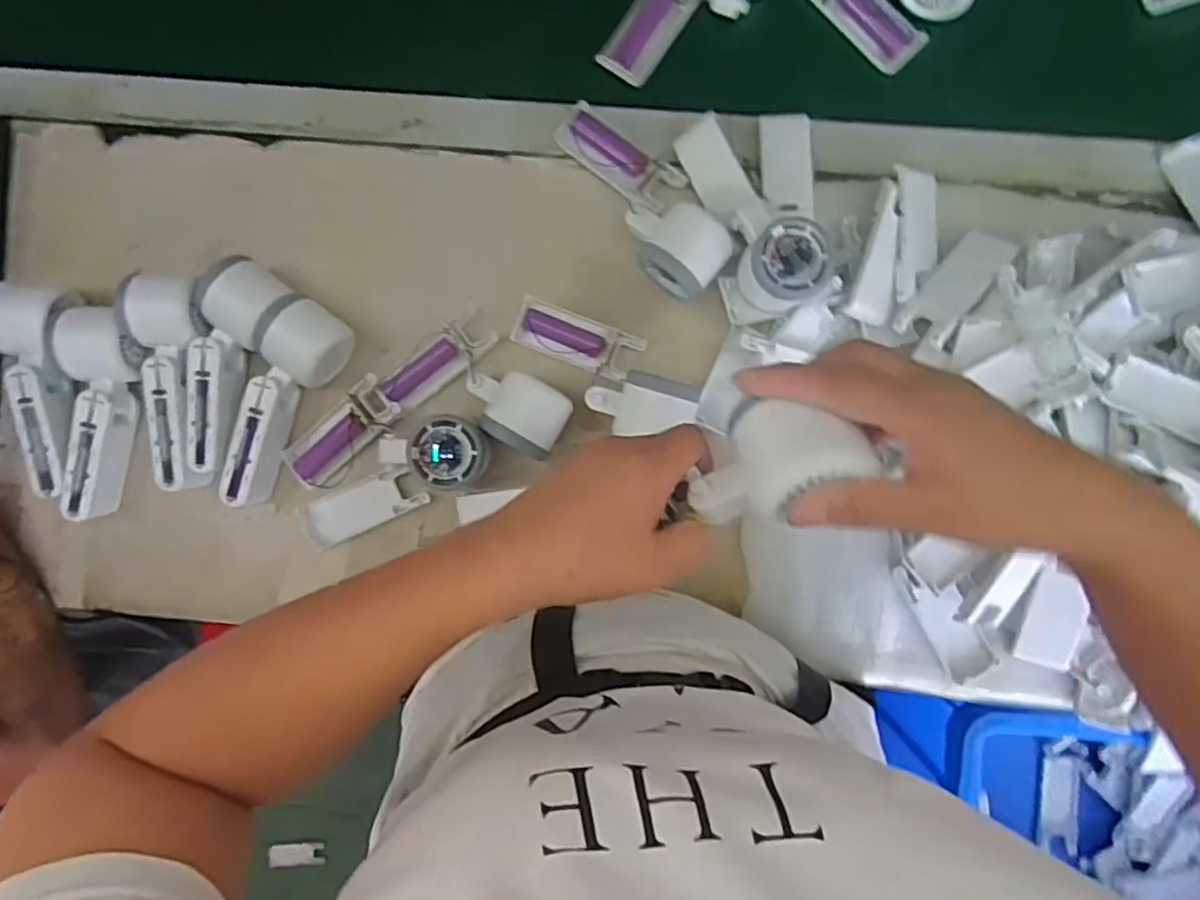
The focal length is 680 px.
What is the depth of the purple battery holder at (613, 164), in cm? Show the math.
Opposite edges: (574, 107), (686, 188)
Physical span ≈ 11.0 cm
Span in the image = sqrt((686 - 574)^2 + (188 - 107)^2) = 138 px
Distance from the camera = focal length * physical span / span in the image = 680 * 11.0 / 138 = 54.2 cm
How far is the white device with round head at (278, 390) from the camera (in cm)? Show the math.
Opposite edges: (331, 312), (222, 502)
Physical span ≈ 17.3 cm
Span in the image = sqrt((331 - 222)^2 + (502 - 312)^2) = 219 px
Distance from the camera = focal length * physical span / span in the image = 680 * 17.3 / 219 = 53.7 cm
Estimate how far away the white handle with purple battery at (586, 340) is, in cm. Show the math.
Opposite edges: (522, 303), (645, 349)
Physical span ≈ 10.6 cm
Span in the image = sqrt((645 - 522)^2 + (349 - 303)^2) = 131 px
Distance from the camera = focal length * physical span / span in the image = 680 * 10.6 / 131 = 55.0 cm
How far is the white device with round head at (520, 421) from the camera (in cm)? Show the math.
Opposite edges: (466, 379), (562, 432)
Physical span ≈ 8.6 cm
Span in the image = sqrt((562 - 466)^2 + (432 - 379)^2) = 110 px
Distance from the camera = focal length * physical span / span in the image = 680 * 8.6 / 110 = 53.2 cm
